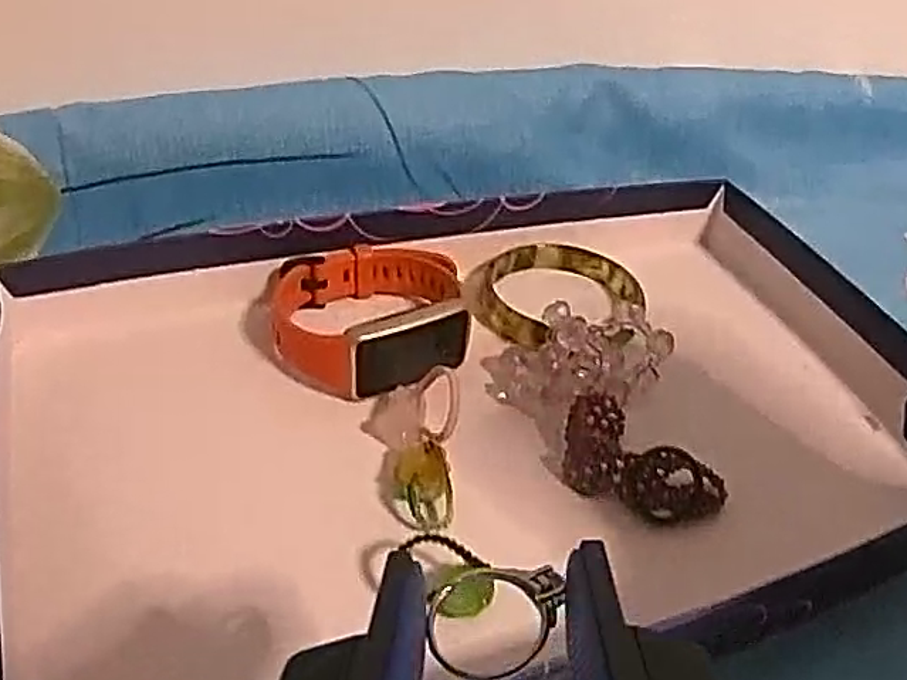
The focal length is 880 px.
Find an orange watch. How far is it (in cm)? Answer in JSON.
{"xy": [382, 354], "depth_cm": 26.3}
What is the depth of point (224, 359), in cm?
27.7
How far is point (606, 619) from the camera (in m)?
0.10
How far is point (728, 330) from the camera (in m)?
0.33
